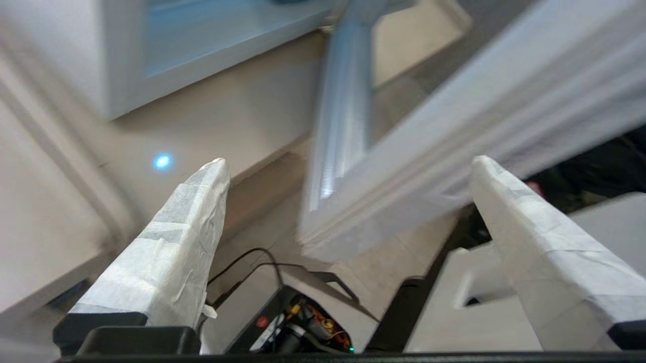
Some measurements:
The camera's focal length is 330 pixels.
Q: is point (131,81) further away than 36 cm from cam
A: no
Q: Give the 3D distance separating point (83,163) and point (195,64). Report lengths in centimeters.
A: about 13.9 cm
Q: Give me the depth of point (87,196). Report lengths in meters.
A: about 0.254 m
